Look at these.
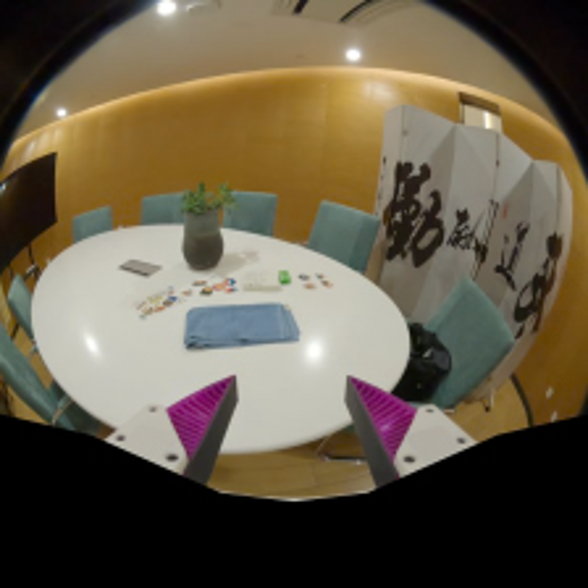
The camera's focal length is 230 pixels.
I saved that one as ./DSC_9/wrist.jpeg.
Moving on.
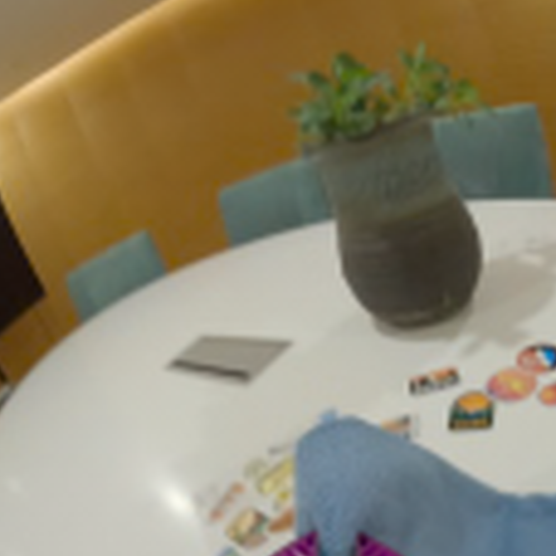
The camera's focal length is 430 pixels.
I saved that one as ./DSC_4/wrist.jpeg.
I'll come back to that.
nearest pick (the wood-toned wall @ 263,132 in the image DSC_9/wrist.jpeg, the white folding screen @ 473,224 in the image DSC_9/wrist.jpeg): the white folding screen
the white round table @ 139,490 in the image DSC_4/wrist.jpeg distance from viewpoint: 51.7 centimeters
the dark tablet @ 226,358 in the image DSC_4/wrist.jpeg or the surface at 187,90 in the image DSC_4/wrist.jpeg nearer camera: the dark tablet @ 226,358 in the image DSC_4/wrist.jpeg
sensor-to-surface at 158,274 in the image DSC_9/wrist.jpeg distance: 97.8 centimeters
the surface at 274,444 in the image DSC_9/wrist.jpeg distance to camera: 42.0 centimeters
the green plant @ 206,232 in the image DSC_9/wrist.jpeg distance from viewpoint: 94.2 centimeters
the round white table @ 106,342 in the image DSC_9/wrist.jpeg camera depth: 57.2 centimeters
